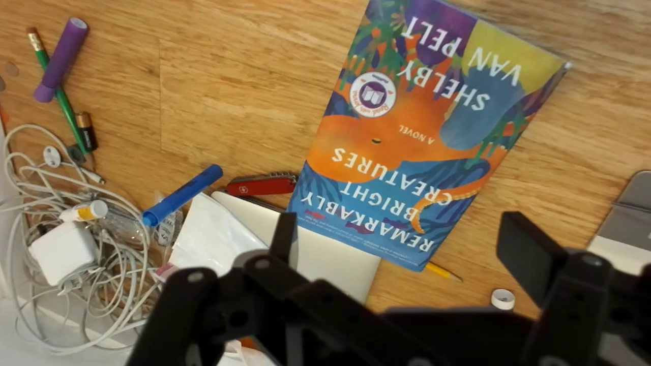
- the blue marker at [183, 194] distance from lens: 0.392m
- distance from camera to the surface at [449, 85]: 0.307m
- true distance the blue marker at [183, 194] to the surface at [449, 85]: 0.282m
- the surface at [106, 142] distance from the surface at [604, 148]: 0.556m
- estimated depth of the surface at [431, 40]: 0.297m
